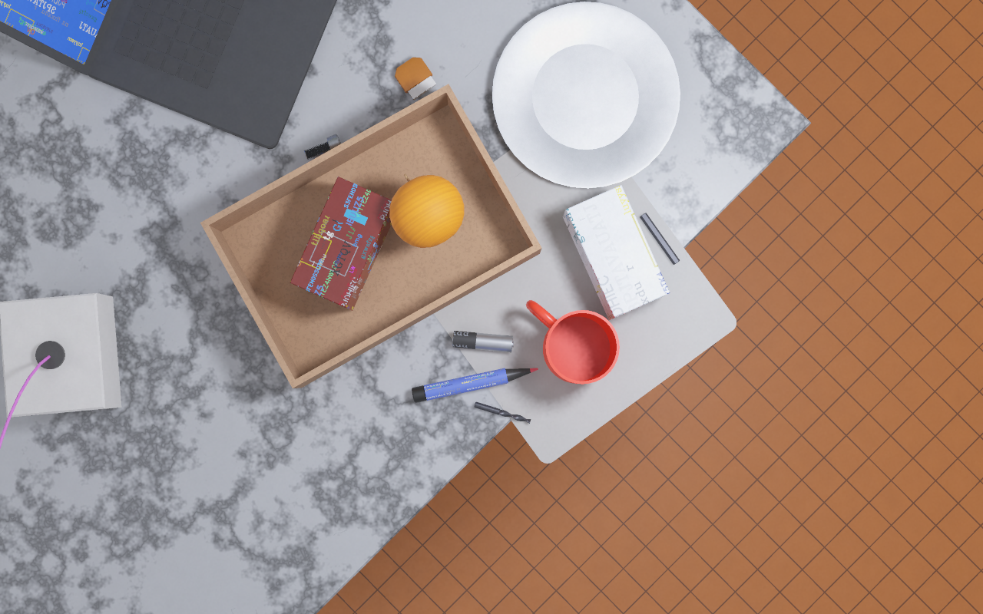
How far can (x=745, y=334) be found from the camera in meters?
2.60

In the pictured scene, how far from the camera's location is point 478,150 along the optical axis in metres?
1.59

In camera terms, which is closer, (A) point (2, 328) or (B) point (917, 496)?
(A) point (2, 328)

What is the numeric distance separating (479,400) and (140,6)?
0.57 m

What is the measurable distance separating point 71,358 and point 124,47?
0.35 m

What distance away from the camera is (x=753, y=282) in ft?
8.54

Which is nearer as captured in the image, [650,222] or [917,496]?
[650,222]

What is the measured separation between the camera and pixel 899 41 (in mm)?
2624

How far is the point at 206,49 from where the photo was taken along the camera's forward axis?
166.2cm

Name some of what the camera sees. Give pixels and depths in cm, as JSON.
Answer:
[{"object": "battery", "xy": [482, 341], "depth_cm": 163.8}]

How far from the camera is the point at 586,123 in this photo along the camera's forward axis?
5.458 ft

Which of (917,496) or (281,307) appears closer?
(281,307)

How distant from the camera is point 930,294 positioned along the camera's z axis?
260.3 cm

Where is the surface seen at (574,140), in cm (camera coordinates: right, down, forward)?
(9.1, -18.4, 166.3)

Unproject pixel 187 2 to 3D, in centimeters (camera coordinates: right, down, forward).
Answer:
(-33.5, -33.6, 166.4)

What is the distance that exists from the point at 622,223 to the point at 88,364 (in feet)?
1.90

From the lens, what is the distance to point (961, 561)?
2.58 metres

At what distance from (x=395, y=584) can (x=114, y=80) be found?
1.20 metres
